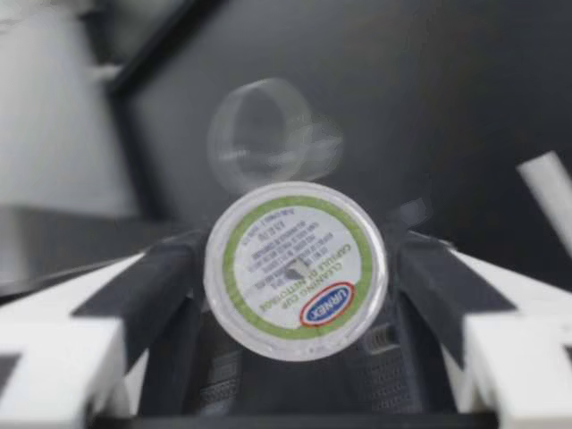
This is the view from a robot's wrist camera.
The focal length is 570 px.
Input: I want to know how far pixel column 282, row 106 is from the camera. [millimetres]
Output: 494
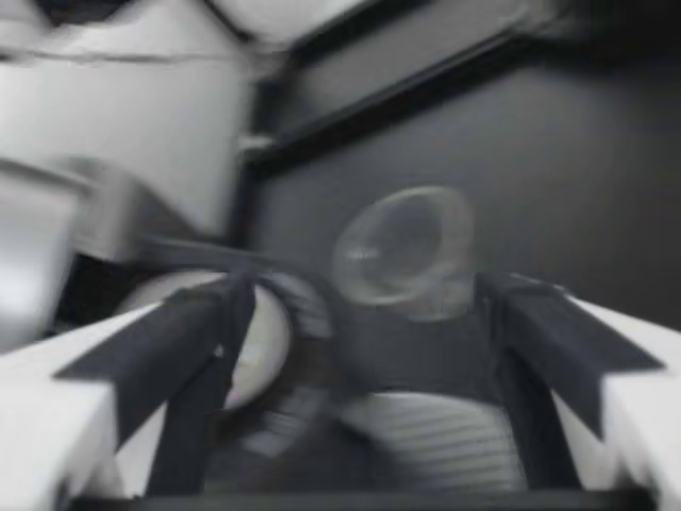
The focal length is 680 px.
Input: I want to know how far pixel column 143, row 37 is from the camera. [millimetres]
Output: 737
